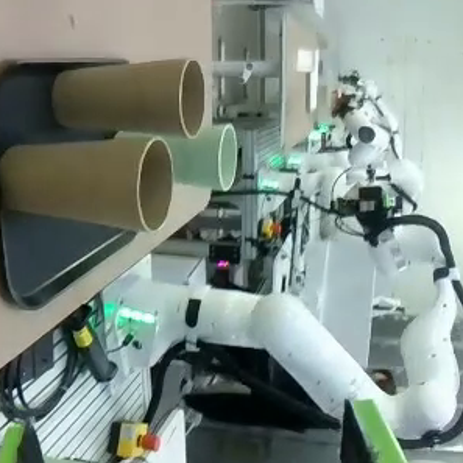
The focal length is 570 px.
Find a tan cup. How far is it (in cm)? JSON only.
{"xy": [144, 97], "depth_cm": 56.1}
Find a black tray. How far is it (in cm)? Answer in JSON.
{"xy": [42, 253], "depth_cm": 61.3}
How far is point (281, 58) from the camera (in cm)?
231.5
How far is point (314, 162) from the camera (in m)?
3.11
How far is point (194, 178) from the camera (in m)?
0.73
